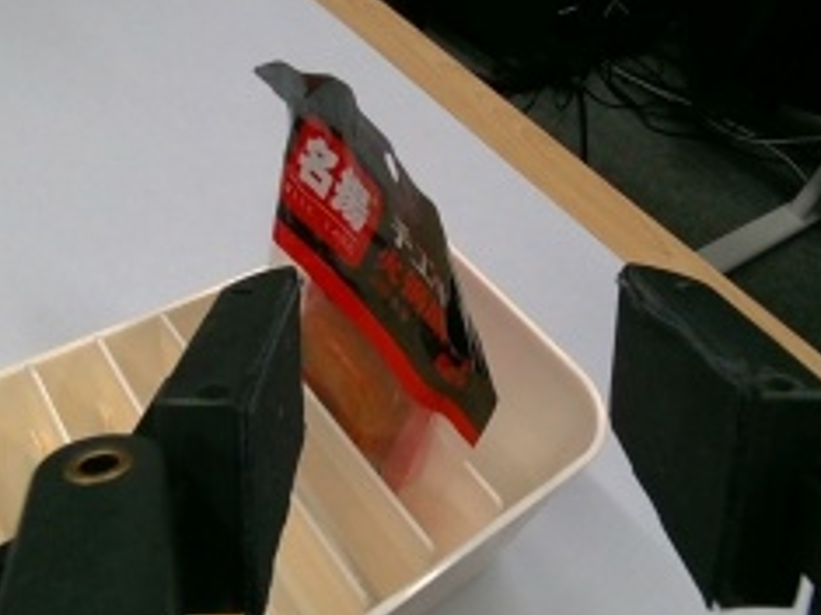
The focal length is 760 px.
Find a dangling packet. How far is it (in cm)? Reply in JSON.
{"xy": [396, 358], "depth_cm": 22.7}
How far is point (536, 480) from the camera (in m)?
0.260
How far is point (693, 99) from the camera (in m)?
1.917
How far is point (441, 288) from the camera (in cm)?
20.6
